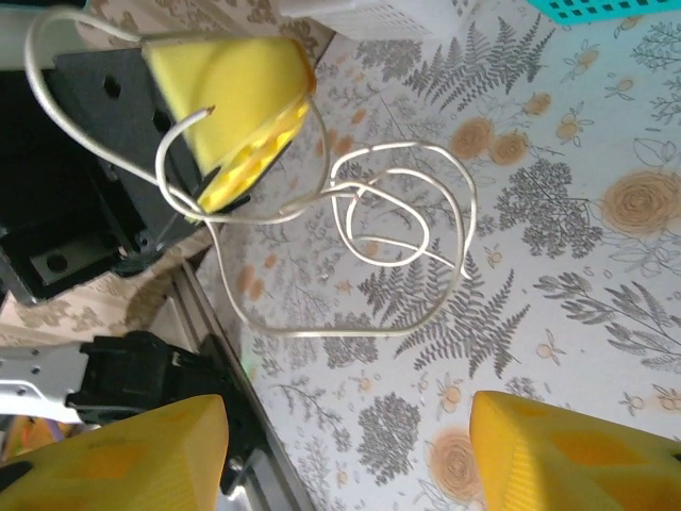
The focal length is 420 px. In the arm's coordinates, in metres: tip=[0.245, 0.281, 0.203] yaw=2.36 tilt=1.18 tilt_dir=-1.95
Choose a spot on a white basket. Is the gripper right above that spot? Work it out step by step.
White basket: at (363, 20)
Going straight down, the gripper lands at: (605, 471)
Error right in the picture ≈ -0.068 m
Error up in the picture ≈ 0.418 m
Picture right, in the arm's axes = (cos(yaw), sin(yaw)) = (cos(2.36), sin(2.36)) = (-0.710, 0.704)
Picture up, in the arm's axes = (-sin(yaw), cos(yaw)) = (-0.704, -0.710)
Move = error right × picture right + error up × picture up = -0.068 × (-0.710, 0.704) + 0.418 × (-0.704, -0.710) = (-0.246, -0.345) m
Target = tip + move = (0.245, 0.281) + (-0.246, -0.345) = (-0.001, -0.064) m
Distance to move = √((-0.246)² + (-0.345)²) = 0.424 m
Lined up (within 0.02 m)? 0.424 ≥ 0.02, so no
